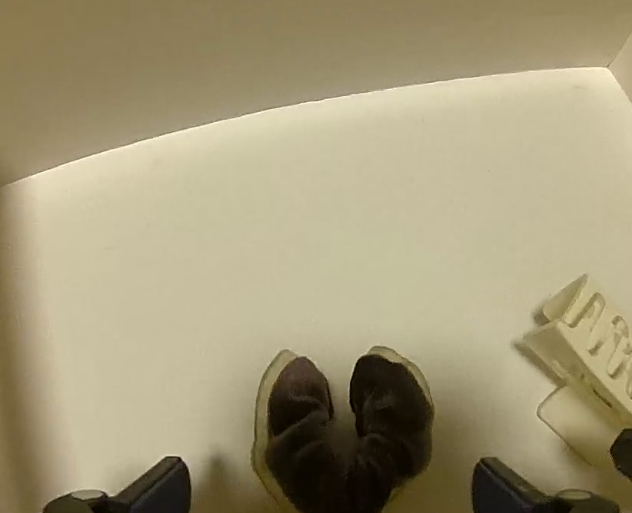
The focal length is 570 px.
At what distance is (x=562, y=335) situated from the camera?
0.579 ft

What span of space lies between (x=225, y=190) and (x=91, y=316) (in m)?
0.08

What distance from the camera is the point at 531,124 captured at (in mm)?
269

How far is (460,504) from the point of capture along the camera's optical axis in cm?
19.1

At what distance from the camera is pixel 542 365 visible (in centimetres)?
21.6

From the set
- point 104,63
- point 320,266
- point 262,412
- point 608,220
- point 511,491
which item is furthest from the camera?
point 608,220

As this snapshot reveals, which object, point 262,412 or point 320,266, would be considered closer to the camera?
point 262,412

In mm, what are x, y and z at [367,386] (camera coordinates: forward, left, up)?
(180, -16, -41)

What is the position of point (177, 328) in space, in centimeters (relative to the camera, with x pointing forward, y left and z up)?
(21.5, 5.3, -2.7)

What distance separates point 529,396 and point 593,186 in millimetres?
114

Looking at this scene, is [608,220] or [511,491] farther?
[608,220]

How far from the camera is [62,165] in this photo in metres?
0.24

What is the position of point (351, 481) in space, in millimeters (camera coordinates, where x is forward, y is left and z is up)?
(158, -10, -66)

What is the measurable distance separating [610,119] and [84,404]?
290mm

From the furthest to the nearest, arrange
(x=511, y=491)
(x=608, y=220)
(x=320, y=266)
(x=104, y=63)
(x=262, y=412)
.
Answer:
(x=608, y=220), (x=320, y=266), (x=104, y=63), (x=262, y=412), (x=511, y=491)

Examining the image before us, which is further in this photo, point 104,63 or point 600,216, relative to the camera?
point 600,216

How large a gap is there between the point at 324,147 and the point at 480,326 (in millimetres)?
103

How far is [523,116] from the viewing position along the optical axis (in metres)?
0.27

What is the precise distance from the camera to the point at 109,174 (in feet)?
0.79

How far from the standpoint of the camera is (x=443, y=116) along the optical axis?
0.870 feet

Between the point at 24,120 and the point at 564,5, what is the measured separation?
242mm

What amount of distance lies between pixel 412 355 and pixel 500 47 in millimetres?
156

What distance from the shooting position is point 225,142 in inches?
9.86
